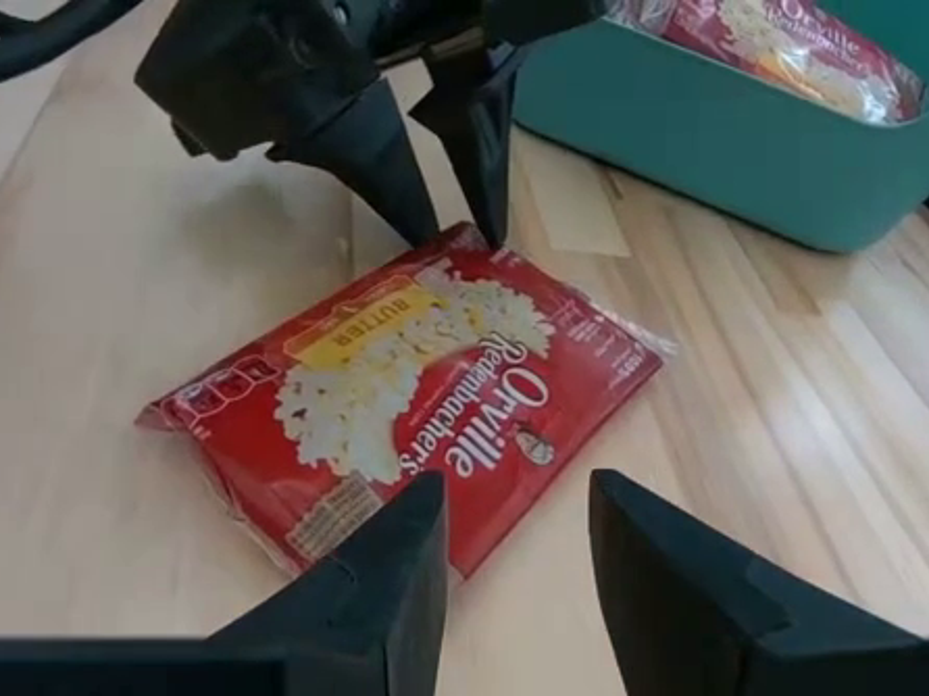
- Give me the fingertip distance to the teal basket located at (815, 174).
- 30.1 cm
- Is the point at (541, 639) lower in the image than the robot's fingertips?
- yes
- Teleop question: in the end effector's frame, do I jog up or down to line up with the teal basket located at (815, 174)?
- up
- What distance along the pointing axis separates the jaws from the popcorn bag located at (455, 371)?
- 11.7 cm
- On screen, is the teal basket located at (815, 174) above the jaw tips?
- yes
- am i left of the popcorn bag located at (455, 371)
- no
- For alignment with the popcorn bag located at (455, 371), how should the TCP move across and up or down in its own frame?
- 1.3 cm to the left, 2.2 cm down
